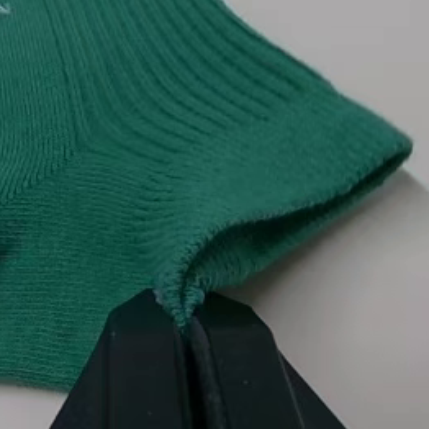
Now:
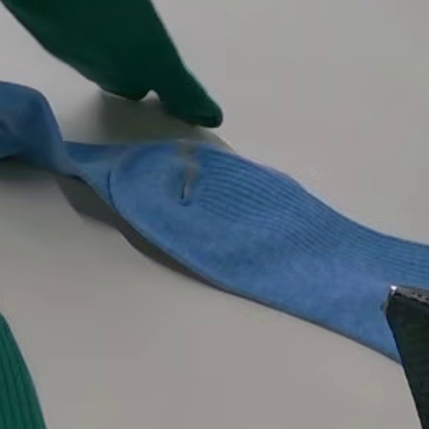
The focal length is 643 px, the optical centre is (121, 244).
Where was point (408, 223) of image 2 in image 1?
out of view
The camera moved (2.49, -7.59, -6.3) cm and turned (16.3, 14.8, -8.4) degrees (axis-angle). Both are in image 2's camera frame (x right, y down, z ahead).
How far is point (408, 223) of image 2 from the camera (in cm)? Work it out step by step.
Same point in image 1: out of view, so can't triangulate
Depth by eye: about 33.5 cm
